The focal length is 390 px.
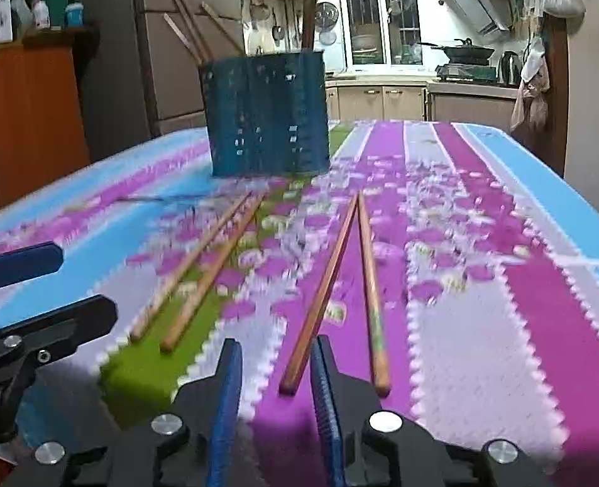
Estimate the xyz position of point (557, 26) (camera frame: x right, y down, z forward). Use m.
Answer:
(1.022, -0.856, 1.074)

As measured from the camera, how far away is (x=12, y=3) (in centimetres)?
75.1

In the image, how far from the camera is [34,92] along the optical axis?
84.8cm

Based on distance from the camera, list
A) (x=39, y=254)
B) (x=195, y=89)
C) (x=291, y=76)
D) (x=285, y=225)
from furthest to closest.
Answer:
1. (x=195, y=89)
2. (x=291, y=76)
3. (x=285, y=225)
4. (x=39, y=254)

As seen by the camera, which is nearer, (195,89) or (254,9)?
(195,89)

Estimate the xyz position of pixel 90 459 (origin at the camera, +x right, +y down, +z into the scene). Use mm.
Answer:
(-44, 46, 64)

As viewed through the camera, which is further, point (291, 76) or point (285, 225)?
point (291, 76)

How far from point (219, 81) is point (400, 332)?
1.129ft

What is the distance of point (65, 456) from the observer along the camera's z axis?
5.8 centimetres

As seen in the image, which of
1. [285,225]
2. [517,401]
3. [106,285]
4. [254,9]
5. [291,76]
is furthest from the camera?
[254,9]

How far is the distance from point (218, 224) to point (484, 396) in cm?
24.4

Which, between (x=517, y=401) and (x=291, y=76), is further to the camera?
(x=291, y=76)

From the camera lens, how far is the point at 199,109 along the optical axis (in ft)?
3.941

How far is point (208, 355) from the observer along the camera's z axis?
0.169 m

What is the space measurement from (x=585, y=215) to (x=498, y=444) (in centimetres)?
31.7

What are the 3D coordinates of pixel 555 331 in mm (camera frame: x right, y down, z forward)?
(130, 42, 159)

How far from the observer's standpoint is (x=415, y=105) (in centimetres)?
295.7

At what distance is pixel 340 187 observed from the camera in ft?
1.250

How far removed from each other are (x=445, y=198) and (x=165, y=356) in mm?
274

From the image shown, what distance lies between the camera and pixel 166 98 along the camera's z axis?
105.8 cm

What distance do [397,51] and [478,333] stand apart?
379.8cm

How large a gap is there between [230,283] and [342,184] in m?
0.203

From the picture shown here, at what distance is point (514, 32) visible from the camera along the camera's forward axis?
173.8 centimetres
